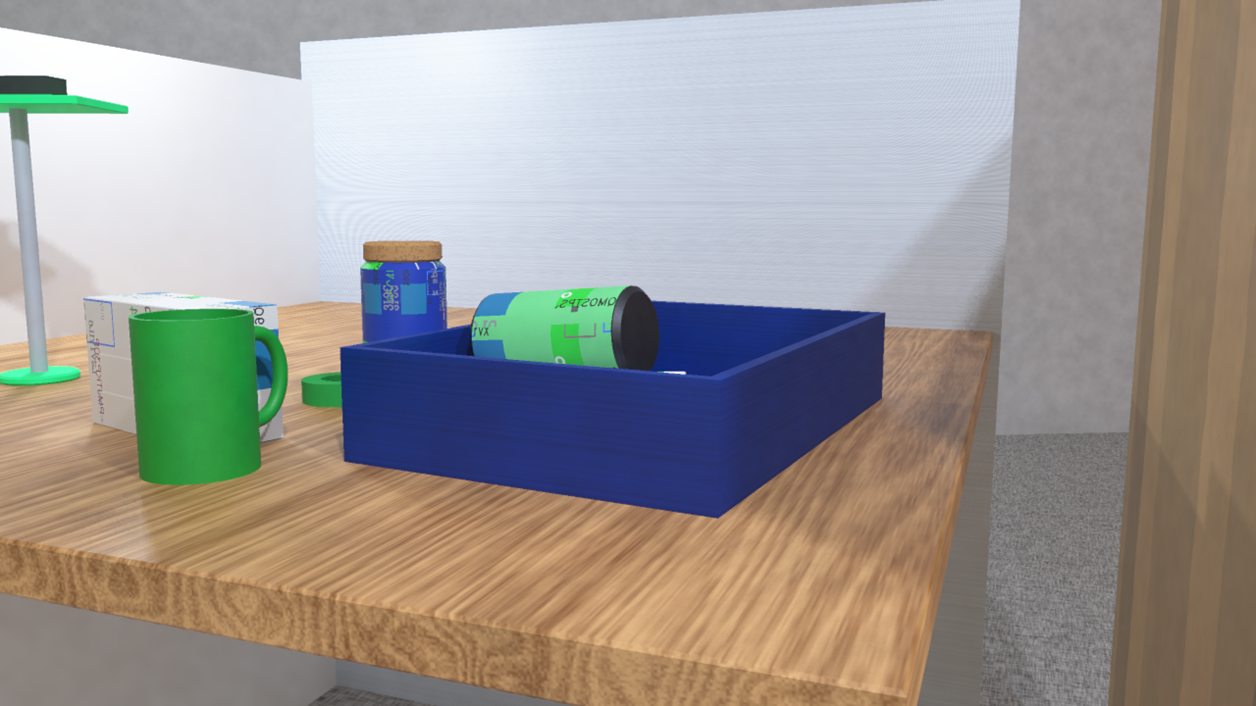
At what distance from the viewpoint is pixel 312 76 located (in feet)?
5.481

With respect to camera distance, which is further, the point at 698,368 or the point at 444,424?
the point at 698,368

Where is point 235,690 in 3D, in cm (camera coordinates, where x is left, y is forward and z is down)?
(61.4, 158.3, 52.8)

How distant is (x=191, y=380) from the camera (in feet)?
1.949

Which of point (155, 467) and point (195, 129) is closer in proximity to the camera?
point (155, 467)

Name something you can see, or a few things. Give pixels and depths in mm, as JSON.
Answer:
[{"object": "mug", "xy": [200, 393], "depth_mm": 597}]

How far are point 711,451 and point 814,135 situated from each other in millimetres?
947

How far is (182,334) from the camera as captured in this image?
1.933 feet

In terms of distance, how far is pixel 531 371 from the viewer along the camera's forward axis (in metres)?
0.582

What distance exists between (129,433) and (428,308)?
233 mm

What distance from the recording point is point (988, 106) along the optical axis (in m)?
1.307

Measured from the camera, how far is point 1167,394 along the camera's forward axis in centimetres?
100.9

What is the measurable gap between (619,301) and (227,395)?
250 mm

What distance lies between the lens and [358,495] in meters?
0.581

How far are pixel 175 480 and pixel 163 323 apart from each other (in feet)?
0.309

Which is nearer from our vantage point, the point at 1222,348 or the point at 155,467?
the point at 155,467

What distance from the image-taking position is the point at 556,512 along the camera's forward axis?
551 millimetres

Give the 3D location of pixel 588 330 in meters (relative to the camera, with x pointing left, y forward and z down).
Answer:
(0.026, 0.672, -0.015)
